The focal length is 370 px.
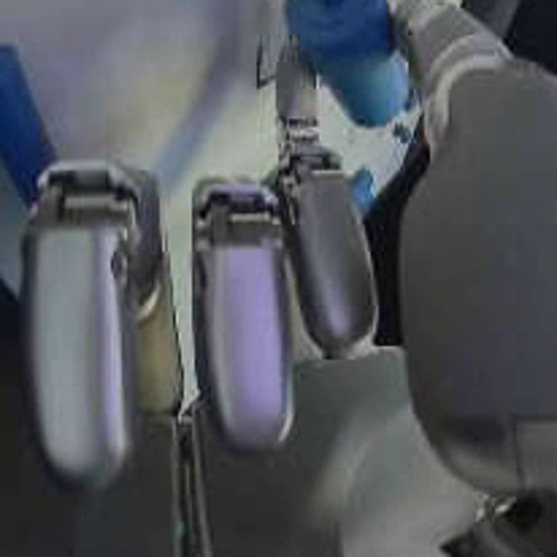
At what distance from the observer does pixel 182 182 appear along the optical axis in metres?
0.168

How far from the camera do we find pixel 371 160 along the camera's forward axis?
14.14 inches

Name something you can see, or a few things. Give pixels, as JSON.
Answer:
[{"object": "small blue cylinder", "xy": [344, 31]}]

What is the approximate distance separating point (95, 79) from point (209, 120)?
0.059m

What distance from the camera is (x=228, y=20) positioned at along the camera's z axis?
124mm

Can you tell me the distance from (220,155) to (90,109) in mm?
75

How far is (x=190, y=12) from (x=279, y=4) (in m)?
0.035

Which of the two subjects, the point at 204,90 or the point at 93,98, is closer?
the point at 93,98

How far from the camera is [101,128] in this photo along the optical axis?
0.117 metres

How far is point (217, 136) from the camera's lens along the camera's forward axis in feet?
0.542

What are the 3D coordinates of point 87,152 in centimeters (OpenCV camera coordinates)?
(-6.8, -3.0, 11.9)

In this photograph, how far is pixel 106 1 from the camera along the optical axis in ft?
0.292

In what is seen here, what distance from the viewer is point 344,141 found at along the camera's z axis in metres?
0.274

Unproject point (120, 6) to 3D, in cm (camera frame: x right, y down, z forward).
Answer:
(-5.2, -6.0, 9.3)

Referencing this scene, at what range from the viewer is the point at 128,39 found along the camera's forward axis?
102mm

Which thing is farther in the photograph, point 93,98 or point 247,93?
point 247,93

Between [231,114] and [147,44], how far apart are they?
0.191ft

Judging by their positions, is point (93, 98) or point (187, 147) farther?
point (187, 147)
